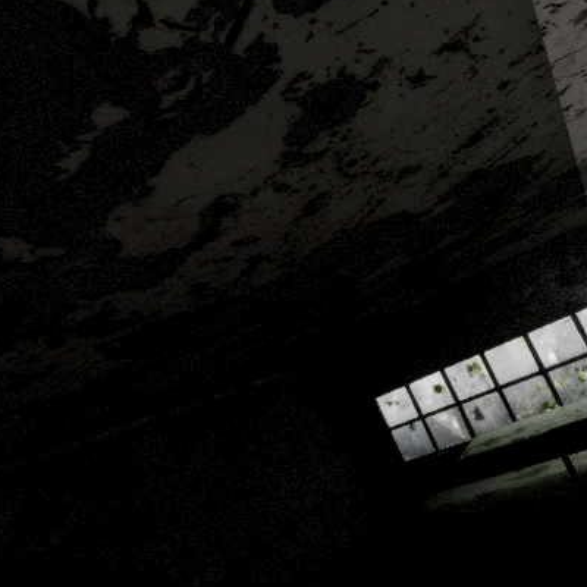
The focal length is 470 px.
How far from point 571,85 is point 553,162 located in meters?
1.78

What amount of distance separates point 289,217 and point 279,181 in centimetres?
55

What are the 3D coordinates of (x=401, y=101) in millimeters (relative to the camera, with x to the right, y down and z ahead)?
(549, -945, 2405)

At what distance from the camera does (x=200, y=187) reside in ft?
7.80

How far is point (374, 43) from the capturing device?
192cm

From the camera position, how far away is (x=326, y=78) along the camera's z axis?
1999 mm

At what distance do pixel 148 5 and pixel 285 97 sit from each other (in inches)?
27.8

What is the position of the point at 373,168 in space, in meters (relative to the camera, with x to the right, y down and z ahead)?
(0.52, -0.78, 3.00)

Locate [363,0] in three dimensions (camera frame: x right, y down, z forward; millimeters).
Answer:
(248, -991, 1691)

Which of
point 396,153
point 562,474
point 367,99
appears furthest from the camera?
point 562,474

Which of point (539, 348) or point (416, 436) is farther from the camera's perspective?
point (539, 348)

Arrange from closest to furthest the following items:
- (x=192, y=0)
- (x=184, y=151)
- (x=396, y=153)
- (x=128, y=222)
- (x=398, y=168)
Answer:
(x=192, y=0)
(x=184, y=151)
(x=128, y=222)
(x=396, y=153)
(x=398, y=168)

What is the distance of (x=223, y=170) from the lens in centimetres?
233

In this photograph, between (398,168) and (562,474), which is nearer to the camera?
(398,168)

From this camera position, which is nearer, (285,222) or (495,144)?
(285,222)

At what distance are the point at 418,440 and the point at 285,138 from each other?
18363mm

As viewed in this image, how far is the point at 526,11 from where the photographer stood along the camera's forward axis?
212 cm

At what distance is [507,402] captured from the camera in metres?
12.8

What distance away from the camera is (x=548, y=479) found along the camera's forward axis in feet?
23.2

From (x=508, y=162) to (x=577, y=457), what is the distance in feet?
19.5

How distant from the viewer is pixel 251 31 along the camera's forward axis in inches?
63.9

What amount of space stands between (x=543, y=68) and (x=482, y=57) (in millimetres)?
640

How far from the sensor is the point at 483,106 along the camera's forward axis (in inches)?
112
